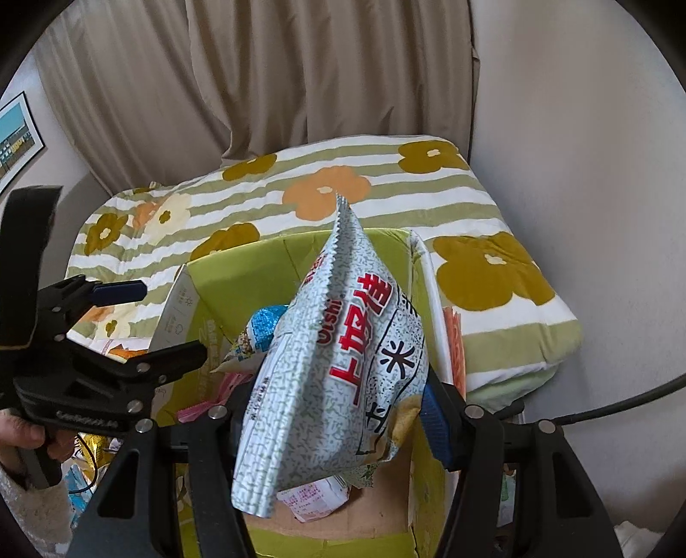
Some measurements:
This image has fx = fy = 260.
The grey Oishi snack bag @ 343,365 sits 7.8 cm from the camera.
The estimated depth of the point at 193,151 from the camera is 108.9 cm.
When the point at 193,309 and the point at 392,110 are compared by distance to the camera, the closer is the point at 193,309.
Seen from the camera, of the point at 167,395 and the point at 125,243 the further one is the point at 125,243.
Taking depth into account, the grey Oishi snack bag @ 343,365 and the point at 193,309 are 22.9 cm apart.
